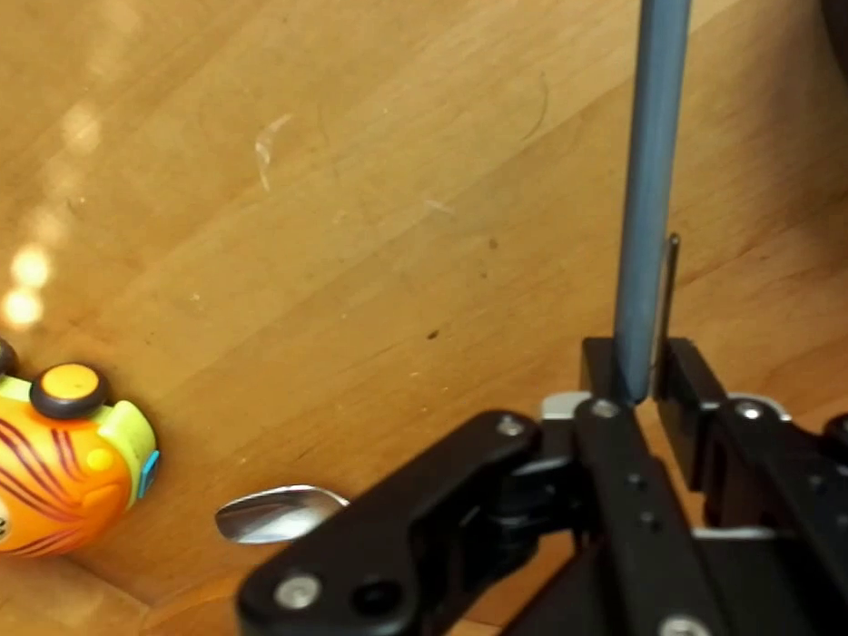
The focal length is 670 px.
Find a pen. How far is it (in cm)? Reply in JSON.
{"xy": [653, 146], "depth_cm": 13.8}
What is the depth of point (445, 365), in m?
0.308
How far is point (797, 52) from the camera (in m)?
0.222
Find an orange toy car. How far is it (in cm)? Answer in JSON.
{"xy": [29, 464], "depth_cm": 28.4}
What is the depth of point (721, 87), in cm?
23.0
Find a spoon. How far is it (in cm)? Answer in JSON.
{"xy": [281, 513], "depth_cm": 35.4}
